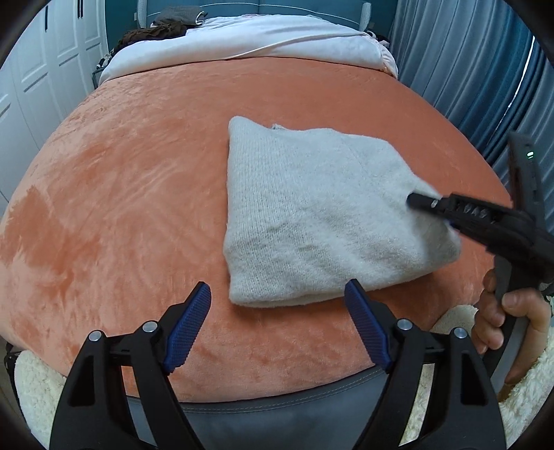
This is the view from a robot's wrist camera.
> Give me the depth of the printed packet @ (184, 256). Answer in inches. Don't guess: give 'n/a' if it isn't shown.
n/a
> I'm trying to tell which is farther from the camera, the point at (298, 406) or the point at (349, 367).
I think the point at (349, 367).
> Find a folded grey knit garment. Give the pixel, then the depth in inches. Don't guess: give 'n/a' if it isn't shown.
(311, 222), 7.1 inches
